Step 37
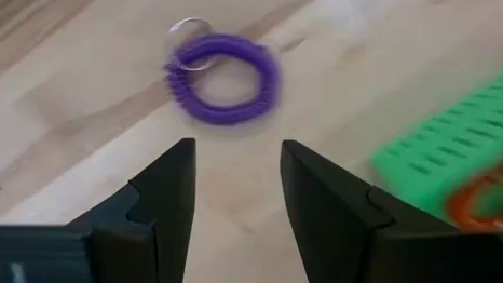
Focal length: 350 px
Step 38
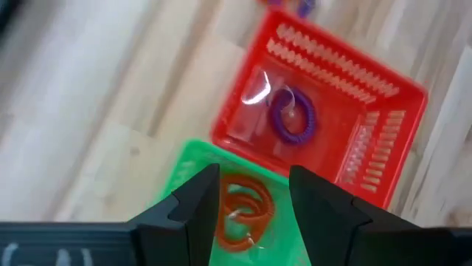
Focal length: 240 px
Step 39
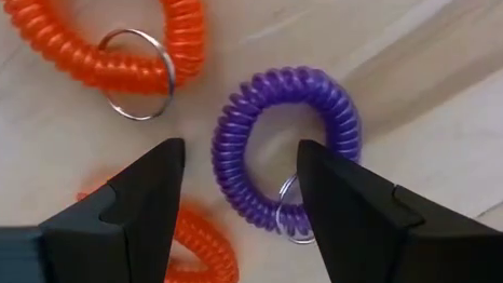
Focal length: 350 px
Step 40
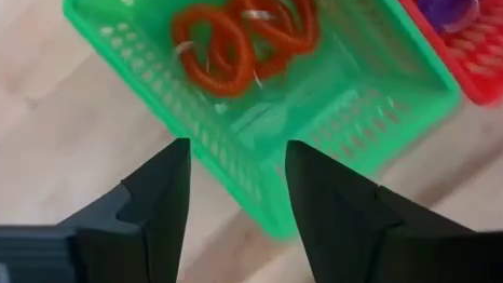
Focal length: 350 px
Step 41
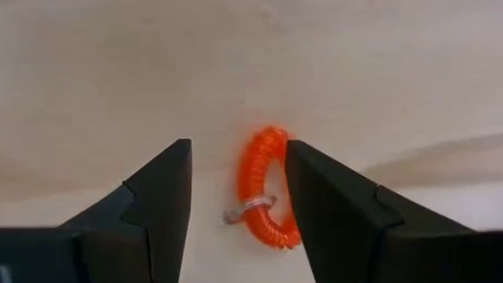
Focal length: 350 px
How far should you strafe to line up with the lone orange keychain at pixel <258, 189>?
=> Right: 1.1 cm
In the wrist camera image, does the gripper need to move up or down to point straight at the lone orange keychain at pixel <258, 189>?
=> Down
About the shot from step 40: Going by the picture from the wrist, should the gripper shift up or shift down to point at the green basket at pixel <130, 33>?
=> Up
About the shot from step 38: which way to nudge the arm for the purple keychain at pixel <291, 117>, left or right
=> Right
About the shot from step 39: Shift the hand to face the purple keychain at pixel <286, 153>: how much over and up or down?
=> Right: 1.3 cm, up: 0.2 cm
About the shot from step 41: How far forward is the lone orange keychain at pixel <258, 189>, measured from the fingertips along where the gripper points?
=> 4.0 cm
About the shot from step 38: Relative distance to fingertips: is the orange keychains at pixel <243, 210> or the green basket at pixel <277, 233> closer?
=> The orange keychains
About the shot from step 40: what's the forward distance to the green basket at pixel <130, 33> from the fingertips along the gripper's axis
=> 8.7 cm
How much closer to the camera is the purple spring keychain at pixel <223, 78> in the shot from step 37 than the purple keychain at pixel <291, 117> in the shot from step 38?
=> 6.2 cm
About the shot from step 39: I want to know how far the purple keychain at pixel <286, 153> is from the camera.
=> 10.9 cm
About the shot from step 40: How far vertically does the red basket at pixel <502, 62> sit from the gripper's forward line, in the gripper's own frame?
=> Up: 1.3 cm
